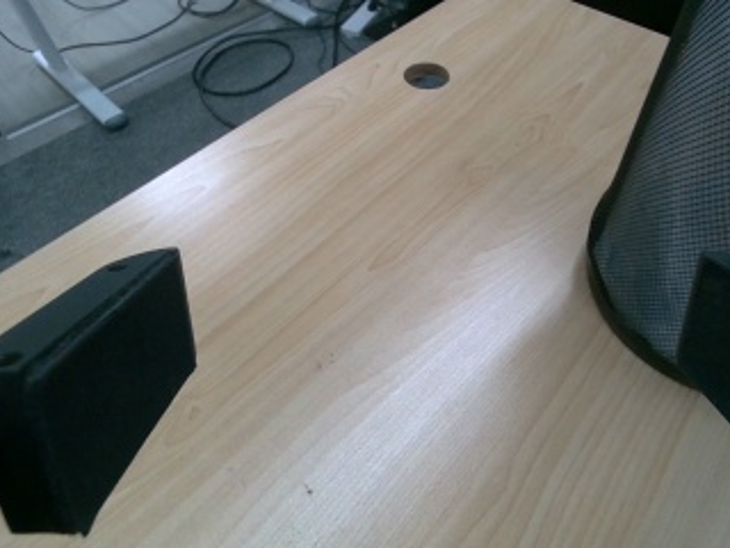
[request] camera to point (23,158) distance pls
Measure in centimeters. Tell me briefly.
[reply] Point (23,158) is at a depth of 147.3 centimeters.
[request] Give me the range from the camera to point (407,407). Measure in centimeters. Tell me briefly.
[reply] In camera coordinates, point (407,407) has a depth of 31.7 centimeters.
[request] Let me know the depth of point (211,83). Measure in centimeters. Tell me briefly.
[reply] Point (211,83) appears at a camera distance of 163.9 centimeters.
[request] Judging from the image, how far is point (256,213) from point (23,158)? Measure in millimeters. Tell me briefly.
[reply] The direct distance between point (256,213) and point (23,158) works out to 1391 millimeters.
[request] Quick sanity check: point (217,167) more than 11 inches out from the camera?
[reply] Yes.
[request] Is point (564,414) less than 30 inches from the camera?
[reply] Yes.
